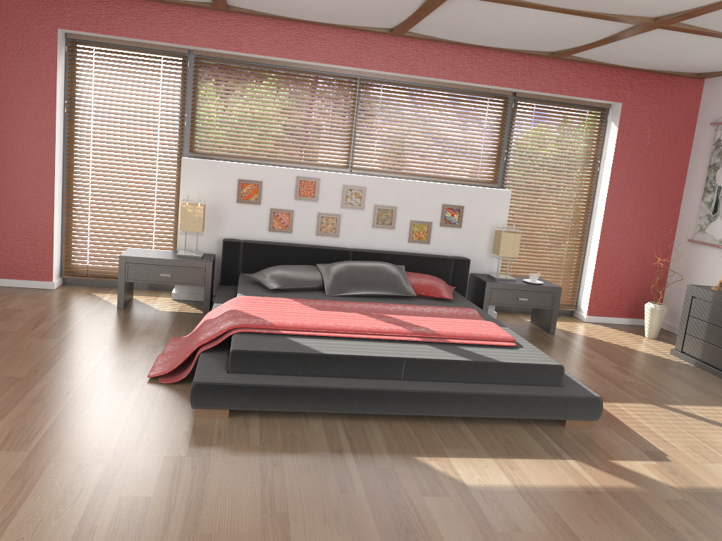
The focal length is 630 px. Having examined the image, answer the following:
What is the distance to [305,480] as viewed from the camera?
8.45 ft

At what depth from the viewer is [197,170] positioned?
17.0 ft

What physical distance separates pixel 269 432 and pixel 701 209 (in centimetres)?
475

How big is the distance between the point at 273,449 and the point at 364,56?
367 centimetres

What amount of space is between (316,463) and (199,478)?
51 centimetres

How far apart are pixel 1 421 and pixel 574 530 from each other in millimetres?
2499

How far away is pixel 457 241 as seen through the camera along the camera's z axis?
568 cm

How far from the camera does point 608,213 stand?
5980 millimetres

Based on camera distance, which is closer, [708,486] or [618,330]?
[708,486]

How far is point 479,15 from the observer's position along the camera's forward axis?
4165 millimetres

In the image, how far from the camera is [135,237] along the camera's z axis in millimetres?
5487

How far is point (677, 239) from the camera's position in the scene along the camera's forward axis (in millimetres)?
6115

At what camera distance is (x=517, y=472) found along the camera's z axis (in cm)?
284

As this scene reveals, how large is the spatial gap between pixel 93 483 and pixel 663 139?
5.66 m

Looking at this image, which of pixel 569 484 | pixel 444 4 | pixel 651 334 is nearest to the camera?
pixel 569 484

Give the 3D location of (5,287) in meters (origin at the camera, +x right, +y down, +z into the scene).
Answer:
(-2.93, 0.14, 5.15)

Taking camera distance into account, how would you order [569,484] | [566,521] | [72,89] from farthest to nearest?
[72,89], [569,484], [566,521]

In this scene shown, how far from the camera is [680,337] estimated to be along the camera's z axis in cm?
516

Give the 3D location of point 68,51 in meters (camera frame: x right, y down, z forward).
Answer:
(-2.39, -1.79, 5.11)

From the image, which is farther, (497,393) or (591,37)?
(591,37)

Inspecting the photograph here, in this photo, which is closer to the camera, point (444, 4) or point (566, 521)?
point (566, 521)

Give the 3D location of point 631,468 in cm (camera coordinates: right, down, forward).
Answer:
(130, 95, 301)

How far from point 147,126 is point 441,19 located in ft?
8.57
